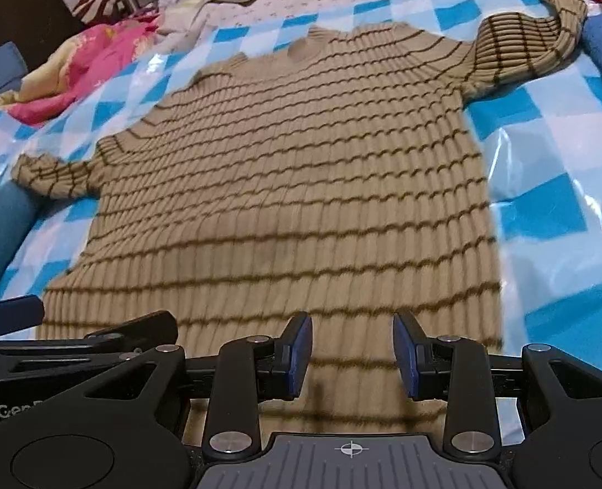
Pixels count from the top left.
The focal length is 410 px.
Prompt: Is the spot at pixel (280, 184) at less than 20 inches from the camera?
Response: Yes.

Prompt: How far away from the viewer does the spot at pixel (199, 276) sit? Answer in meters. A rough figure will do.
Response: Estimated at 0.25 meters.

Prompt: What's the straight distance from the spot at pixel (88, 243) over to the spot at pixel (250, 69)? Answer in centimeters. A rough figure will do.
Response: 28 centimeters

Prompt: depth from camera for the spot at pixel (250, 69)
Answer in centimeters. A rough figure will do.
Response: About 47 centimeters.

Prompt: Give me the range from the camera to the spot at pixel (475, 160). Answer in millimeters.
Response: Approximately 251 millimeters.

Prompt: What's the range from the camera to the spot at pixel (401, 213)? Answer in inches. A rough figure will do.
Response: Roughly 9 inches from the viewpoint.

